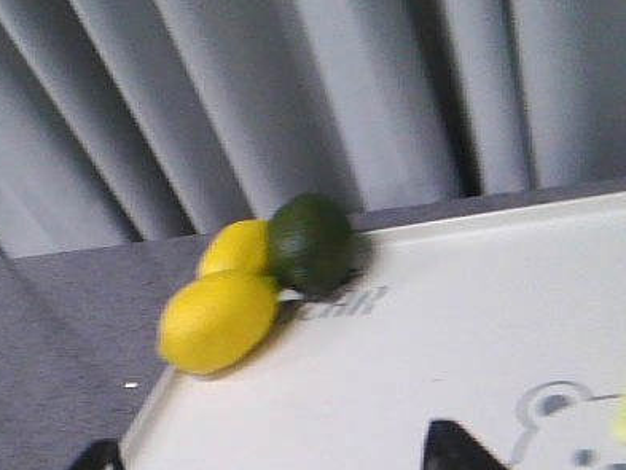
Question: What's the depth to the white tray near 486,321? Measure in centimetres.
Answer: 49.4

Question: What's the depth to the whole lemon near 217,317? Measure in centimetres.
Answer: 52.9

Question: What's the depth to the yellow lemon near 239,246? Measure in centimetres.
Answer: 59.0

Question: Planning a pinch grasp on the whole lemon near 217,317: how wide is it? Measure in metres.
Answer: 0.078

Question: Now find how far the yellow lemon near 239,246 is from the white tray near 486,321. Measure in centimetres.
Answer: 19.2

